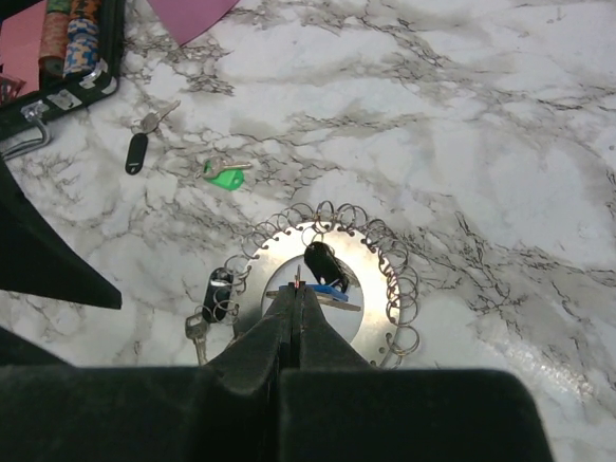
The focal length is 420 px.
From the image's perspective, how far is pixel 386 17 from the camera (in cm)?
39.1

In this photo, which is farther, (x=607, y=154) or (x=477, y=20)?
(x=477, y=20)

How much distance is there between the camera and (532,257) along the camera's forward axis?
0.283 m

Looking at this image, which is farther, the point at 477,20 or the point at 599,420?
the point at 477,20

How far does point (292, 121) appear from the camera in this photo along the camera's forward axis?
393mm

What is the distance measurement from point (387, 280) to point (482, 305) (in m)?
0.069

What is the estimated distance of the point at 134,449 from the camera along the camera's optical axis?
1.19 inches

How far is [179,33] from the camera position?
46.8cm

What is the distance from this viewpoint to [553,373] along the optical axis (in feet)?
0.845

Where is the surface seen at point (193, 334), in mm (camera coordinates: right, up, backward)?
(-99, -90, -359)

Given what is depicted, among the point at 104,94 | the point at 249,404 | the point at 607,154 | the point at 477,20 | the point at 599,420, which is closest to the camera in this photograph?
the point at 249,404

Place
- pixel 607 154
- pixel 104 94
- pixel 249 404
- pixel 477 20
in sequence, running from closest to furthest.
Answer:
pixel 249 404
pixel 607 154
pixel 477 20
pixel 104 94

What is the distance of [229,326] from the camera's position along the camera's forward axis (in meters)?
0.350

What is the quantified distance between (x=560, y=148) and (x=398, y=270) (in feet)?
0.483

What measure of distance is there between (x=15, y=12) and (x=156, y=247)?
0.457 metres

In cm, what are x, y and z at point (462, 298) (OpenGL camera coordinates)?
(11.0, -4.8, -29.1)

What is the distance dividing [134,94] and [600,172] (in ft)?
1.535

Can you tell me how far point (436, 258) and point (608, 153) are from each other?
0.139 metres

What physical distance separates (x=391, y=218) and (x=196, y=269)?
7.17 inches

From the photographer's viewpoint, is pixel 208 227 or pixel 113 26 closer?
pixel 208 227

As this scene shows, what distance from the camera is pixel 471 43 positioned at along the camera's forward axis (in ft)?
1.150

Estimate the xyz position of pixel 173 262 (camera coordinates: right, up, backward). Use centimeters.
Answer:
(-12.6, -3.0, -39.2)

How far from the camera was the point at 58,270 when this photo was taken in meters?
0.240
